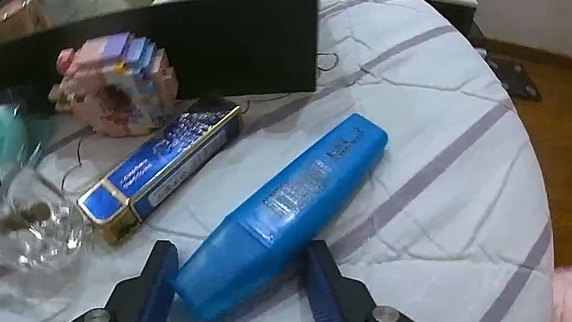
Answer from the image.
Hey, how wide's the blue case at (282, 213)? Tell me briefly. Answer "skip" if you can't see it.
I'd estimate 2.5 centimetres.

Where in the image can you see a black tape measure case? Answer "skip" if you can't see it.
skip

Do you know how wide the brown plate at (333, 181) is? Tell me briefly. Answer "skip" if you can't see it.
skip

